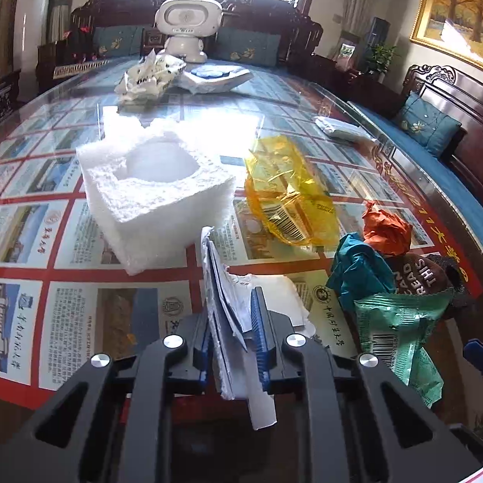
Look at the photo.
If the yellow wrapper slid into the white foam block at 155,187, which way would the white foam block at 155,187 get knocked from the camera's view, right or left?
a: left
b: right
a
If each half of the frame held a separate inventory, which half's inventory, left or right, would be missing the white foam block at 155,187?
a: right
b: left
a
